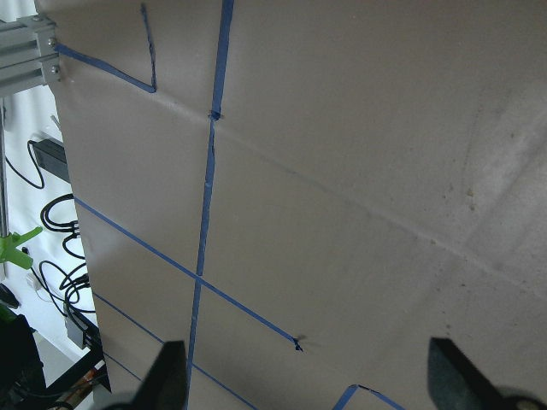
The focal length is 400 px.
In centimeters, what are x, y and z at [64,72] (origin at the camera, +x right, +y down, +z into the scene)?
(-24.0, -14.7, 44.3)

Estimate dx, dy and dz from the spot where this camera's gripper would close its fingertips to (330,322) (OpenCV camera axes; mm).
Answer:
(47, 75, 285)

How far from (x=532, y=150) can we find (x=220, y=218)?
30.5 centimetres

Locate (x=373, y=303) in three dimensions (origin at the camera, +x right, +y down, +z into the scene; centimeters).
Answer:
(9.5, 10.1, 39.6)

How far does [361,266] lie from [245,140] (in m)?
0.162

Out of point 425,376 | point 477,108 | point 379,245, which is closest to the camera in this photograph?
point 477,108

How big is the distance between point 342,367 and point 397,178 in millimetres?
276

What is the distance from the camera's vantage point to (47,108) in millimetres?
643

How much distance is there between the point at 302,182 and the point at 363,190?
2.25 inches

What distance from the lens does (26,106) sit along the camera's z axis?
0.670m

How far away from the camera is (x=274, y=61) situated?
31.3 cm

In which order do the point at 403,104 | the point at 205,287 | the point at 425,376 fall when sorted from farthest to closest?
the point at 205,287 > the point at 425,376 > the point at 403,104

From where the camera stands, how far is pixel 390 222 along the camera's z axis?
1.103ft

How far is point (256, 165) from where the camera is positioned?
0.378 meters

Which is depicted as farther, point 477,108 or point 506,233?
point 506,233

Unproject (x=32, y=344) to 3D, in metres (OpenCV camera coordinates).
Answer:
(-0.583, 0.338, 0.933)

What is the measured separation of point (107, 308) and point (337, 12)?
706 millimetres

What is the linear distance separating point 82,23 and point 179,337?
1.619 feet

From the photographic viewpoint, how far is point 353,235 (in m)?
0.364

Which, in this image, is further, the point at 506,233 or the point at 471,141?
the point at 506,233

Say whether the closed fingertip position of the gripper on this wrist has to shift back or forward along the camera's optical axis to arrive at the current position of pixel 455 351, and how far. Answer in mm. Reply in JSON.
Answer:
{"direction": "back", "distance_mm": 28}

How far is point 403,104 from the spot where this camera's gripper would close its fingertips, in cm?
19.3

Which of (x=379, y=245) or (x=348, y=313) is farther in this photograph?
(x=348, y=313)

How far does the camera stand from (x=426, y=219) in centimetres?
31.8

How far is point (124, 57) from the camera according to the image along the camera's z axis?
39.3 cm

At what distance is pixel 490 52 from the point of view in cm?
23.8

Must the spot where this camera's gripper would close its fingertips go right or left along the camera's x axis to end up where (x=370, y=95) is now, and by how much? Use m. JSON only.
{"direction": "right", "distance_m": 0.056}
